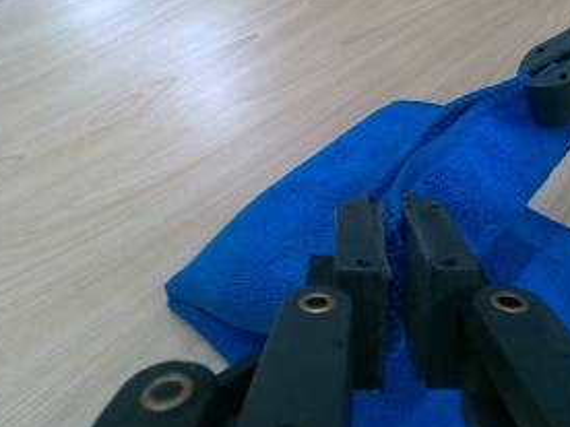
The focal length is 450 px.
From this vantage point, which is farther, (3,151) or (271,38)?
(271,38)

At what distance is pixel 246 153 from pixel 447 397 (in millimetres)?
160

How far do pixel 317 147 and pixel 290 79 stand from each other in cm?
6.6

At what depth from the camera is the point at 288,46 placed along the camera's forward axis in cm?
32.1

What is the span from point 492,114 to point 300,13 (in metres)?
0.239

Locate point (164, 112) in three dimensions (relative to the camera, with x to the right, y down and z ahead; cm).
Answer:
(-7.1, -6.1, 27.9)

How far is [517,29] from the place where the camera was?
33.1 cm

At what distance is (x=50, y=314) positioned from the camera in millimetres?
201

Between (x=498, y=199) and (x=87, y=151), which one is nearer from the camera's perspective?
(x=498, y=199)

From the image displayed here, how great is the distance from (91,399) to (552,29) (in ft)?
1.275

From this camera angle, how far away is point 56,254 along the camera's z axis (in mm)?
219

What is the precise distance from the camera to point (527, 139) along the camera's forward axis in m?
0.151

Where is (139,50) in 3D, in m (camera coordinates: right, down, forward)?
(-0.099, -0.112, 0.320)

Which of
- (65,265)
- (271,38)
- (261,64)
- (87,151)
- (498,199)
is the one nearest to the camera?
(498,199)

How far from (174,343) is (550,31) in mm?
349

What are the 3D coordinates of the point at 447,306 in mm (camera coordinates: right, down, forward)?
(27, 16, 73)

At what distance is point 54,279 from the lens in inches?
8.33

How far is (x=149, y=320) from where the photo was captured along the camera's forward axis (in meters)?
0.196

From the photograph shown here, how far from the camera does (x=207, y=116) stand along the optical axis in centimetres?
27.6

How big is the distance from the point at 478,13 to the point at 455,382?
357mm

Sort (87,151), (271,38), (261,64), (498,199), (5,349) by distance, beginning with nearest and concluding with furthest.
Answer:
1. (498,199)
2. (5,349)
3. (87,151)
4. (261,64)
5. (271,38)

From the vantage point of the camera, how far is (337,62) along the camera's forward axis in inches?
12.07

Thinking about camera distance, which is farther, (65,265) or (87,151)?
(87,151)
